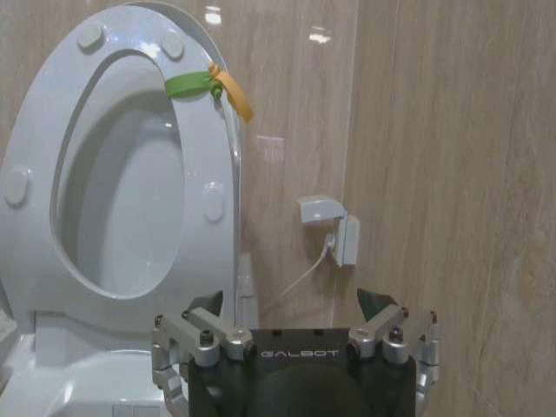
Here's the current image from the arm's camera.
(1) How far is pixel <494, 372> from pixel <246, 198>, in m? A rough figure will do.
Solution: ~0.64 m
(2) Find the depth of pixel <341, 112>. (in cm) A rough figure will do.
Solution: ~82 cm
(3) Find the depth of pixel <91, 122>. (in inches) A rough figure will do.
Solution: ~19 in
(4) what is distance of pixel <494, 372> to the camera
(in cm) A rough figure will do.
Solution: ~34 cm
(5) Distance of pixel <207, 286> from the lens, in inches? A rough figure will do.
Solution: ~17 in
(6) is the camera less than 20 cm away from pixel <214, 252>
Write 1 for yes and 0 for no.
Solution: 0
